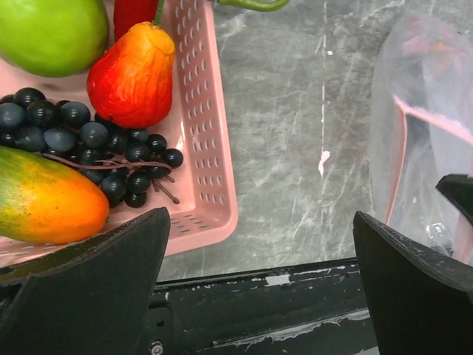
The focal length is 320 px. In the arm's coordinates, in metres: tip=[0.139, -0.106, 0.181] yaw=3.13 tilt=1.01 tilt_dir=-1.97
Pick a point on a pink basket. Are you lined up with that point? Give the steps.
Pink basket: pixel (193, 129)
Going straight down, the gripper lands at: (177, 200)
Offset right in the picture ~ 0.012 m
Offset up in the picture ~ 0.064 m
Picture right, in the arm's axes = (cos(yaw), sin(yaw)) = (cos(3.13), sin(3.13)) = (-1.000, 0.012)
Picture up, in the arm's axes = (-sin(yaw), cos(yaw)) = (-0.012, -1.000)
Move = offset right * picture right + offset up * picture up = 0.012 * (-1.000, 0.012) + 0.064 * (-0.012, -1.000) = (-0.013, -0.064) m
Target = tip + move = (0.139, -0.106) + (-0.013, -0.064) = (0.126, -0.170) m
Length of the move = sqrt((-0.013)**2 + (-0.064)**2) = 0.065 m
Lined up (within 0.02 m)? 0.065 >= 0.02, so no
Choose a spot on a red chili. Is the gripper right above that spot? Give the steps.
Red chili: pixel (130, 15)
Going straight down, the gripper lands at: (177, 200)
Offset right in the picture ~ -0.047 m
Offset up in the picture ~ 0.132 m
Picture right, in the arm's axes = (cos(yaw), sin(yaw)) = (cos(3.13), sin(3.13)) = (-1.000, 0.012)
Picture up, in the arm's axes = (-sin(yaw), cos(yaw)) = (-0.012, -1.000)
Move = offset right * picture right + offset up * picture up = -0.047 * (-1.000, 0.012) + 0.132 * (-0.012, -1.000) = (0.045, -0.133) m
Target = tip + move = (0.139, -0.106) + (0.045, -0.133) = (0.184, -0.239) m
Length of the move = sqrt(0.045**2 + (-0.133)**2) = 0.140 m
Lined up (within 0.02 m)? 0.140 >= 0.02, so no
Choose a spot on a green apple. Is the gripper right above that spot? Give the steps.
Green apple: pixel (45, 35)
Going straight down, the gripper lands at: (177, 200)
Offset right in the picture ~ -0.095 m
Offset up in the picture ~ 0.106 m
Picture right, in the arm's axes = (cos(yaw), sin(yaw)) = (cos(3.13), sin(3.13)) = (-1.000, 0.012)
Picture up, in the arm's axes = (-sin(yaw), cos(yaw)) = (-0.012, -1.000)
Move = offset right * picture right + offset up * picture up = -0.095 * (-1.000, 0.012) + 0.106 * (-0.012, -1.000) = (0.094, -0.107) m
Target = tip + move = (0.139, -0.106) + (0.094, -0.107) = (0.233, -0.213) m
Length of the move = sqrt(0.094**2 + (-0.107)**2) = 0.142 m
Lined up (within 0.02 m)? 0.142 >= 0.02, so no
